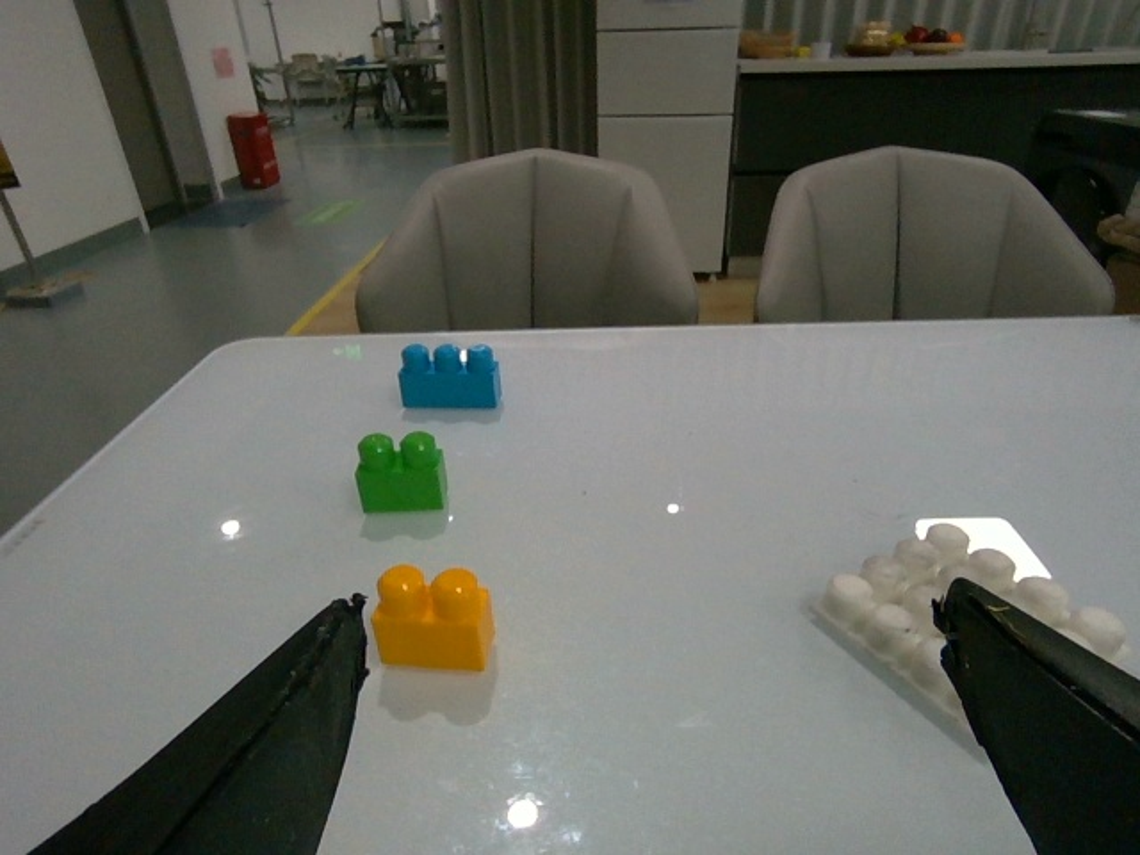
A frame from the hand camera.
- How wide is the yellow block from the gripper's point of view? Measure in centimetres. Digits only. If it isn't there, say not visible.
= 6.9
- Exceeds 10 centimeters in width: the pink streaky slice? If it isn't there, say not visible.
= not visible
